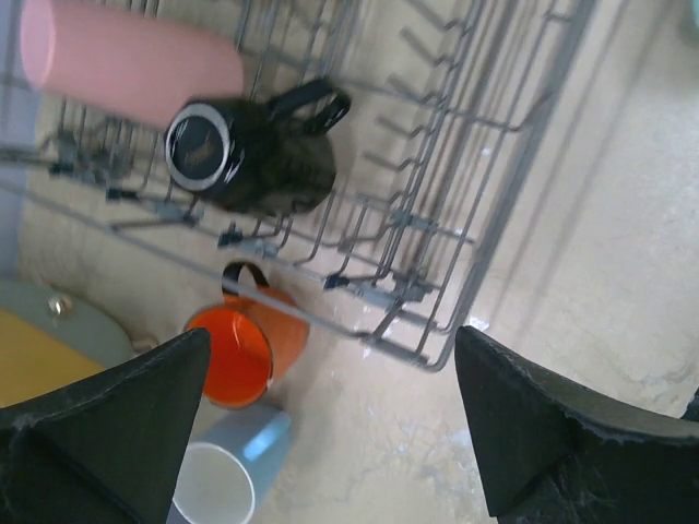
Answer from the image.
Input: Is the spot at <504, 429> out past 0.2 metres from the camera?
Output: No.
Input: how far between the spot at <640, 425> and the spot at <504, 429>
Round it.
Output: 0.04 metres.
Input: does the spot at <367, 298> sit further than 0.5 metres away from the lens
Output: No.
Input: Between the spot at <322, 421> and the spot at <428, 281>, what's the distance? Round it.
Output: 0.18 metres.
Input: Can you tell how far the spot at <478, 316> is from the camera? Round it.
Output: 0.38 metres.
